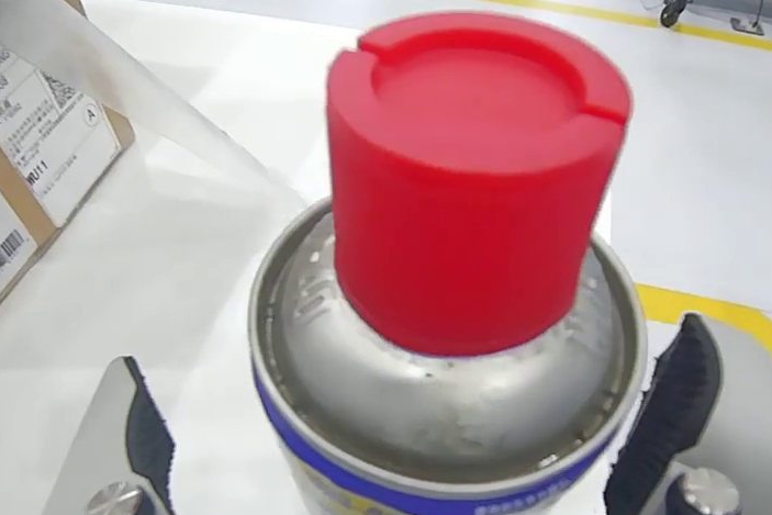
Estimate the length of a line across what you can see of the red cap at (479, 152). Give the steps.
Real size ≈ 4.2 cm
Opposite edges: (479, 13), (479, 354)
Size in pixels = 354 − 13 = 341 px
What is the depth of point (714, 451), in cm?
8.1
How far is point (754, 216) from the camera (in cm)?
138.8
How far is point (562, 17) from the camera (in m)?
2.092
